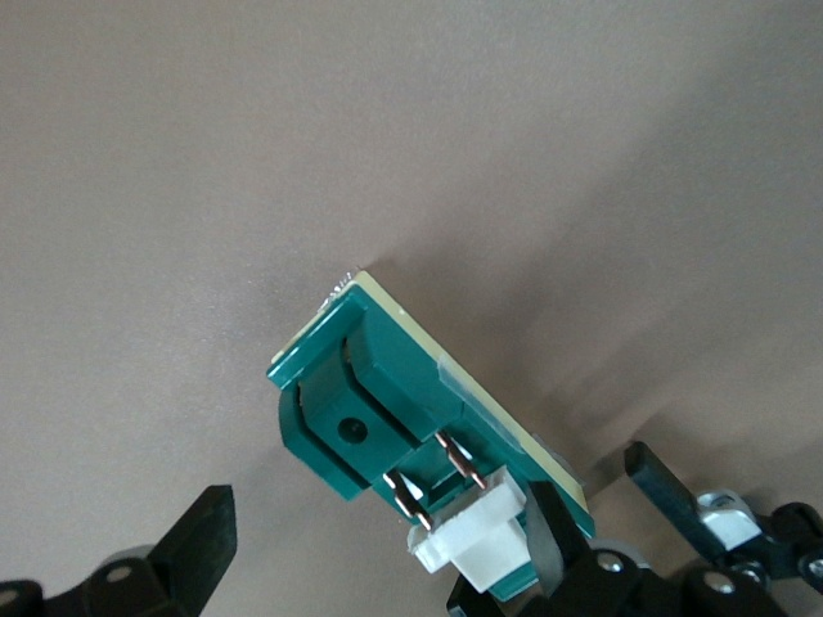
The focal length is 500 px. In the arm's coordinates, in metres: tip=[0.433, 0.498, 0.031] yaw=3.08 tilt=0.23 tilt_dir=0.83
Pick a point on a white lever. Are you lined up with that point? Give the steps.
White lever: at (482, 546)
Spot straight below the gripper: (381, 491)
Offset right in the picture ~ 0.034 m
Offset up in the picture ~ -0.009 m
Picture right, in the arm's axes = (cos(yaw), sin(yaw)) = (cos(3.08), sin(3.08)) = (-0.998, 0.062)
Picture up, in the arm's axes = (-sin(yaw), cos(yaw)) = (-0.062, -0.998)
Move = offset right * picture right + offset up * picture up = 0.034 * (-0.998, 0.062) + (-0.009) * (-0.062, -0.998) = (-0.033, 0.011) m
New position = tip + move = (0.433, 0.498) + (-0.033, 0.011) = (0.400, 0.509) m
Distance to move = sqrt((-0.033)**2 + 0.011**2) = 0.035 m
Lined up (within 0.02 m)? 0.035 >= 0.02, so no
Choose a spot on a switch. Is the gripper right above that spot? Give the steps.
Switch: at (373, 387)
Spot straight below the gripper: (381, 491)
Offset right in the picture ~ 0.002 m
Offset up in the picture ~ 0.044 m
Picture right, in the arm's axes = (cos(yaw), sin(yaw)) = (cos(3.08), sin(3.08)) = (-0.998, 0.062)
Picture up, in the arm's axes = (-sin(yaw), cos(yaw)) = (-0.062, -0.998)
Move = offset right * picture right + offset up * picture up = 0.002 * (-0.998, 0.062) + 0.044 * (-0.062, -0.998) = (-0.005, -0.044) m
New position = tip + move = (0.433, 0.498) + (-0.005, -0.044) = (0.428, 0.454) m
Distance to move = sqrt((-0.005)**2 + (-0.044)**2) = 0.044 m
Lined up (within 0.02 m)? 0.044 >= 0.02, so no
